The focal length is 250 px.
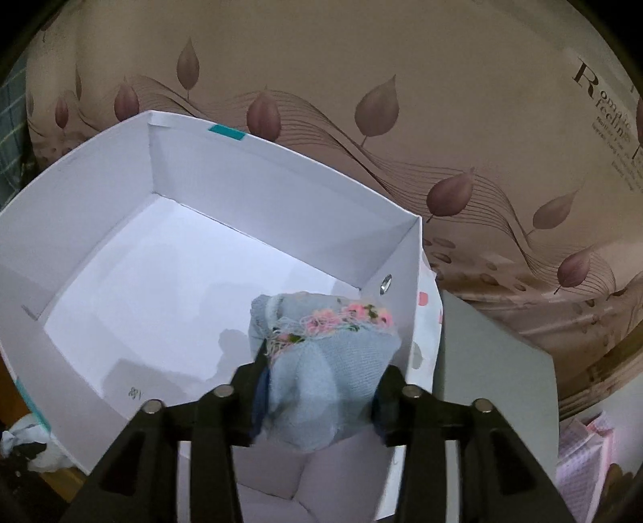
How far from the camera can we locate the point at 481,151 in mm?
230

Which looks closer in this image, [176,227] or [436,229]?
[176,227]

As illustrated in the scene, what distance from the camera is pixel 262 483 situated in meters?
0.136

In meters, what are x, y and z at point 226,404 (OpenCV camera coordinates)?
(-0.030, 0.042, 0.071)

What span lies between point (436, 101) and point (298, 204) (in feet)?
0.683

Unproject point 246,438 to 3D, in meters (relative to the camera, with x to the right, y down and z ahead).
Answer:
(-0.023, 0.051, 0.064)

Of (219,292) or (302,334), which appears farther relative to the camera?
(219,292)

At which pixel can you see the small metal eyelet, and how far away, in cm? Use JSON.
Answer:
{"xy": [385, 282], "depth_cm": 20.2}

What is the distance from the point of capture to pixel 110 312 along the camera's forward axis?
162 mm

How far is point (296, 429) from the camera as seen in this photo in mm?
78

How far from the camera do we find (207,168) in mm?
203

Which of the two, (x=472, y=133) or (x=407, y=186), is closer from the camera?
(x=472, y=133)

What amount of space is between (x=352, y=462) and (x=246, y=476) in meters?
0.093

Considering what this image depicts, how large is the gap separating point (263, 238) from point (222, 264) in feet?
0.169

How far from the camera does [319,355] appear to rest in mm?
89

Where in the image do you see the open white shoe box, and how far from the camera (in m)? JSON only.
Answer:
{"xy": [169, 257], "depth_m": 0.211}

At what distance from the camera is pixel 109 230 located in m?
0.197

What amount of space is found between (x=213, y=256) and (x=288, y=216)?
0.273 feet

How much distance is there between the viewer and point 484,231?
31.7 cm
